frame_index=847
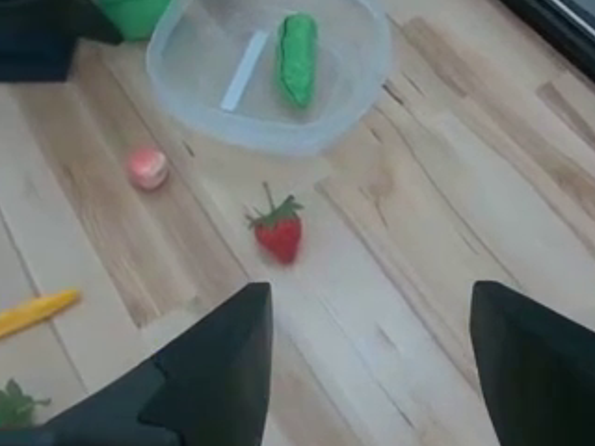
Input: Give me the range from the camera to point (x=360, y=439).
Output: 36 cm
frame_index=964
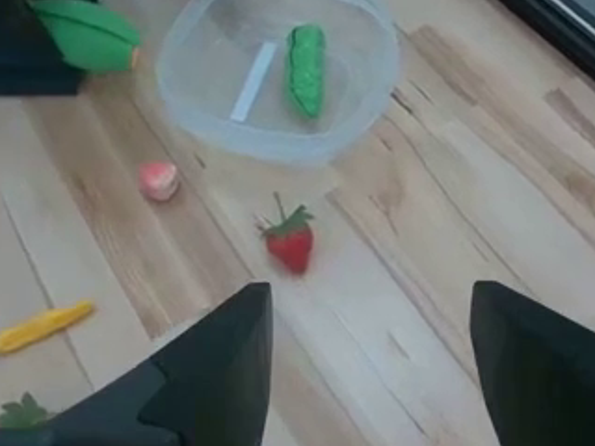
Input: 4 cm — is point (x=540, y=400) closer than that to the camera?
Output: Nope
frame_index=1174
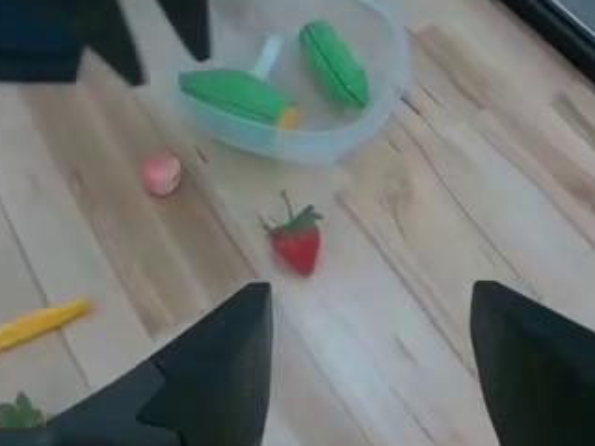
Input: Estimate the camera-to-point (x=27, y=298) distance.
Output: 40 cm
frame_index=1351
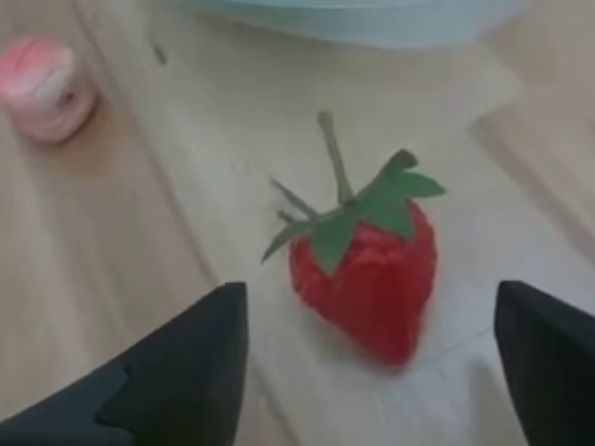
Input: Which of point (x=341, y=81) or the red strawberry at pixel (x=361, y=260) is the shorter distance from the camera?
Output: The red strawberry at pixel (x=361, y=260)
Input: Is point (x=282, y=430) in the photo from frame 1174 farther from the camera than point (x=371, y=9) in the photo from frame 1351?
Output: Yep
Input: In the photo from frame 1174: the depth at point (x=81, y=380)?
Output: 37 cm
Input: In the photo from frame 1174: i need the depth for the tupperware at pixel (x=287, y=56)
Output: 49 cm
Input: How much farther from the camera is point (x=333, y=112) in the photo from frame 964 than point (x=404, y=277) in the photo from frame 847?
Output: 7 cm
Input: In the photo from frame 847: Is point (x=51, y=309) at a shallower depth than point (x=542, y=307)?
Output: Nope
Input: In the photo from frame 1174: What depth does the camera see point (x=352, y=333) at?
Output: 39 cm
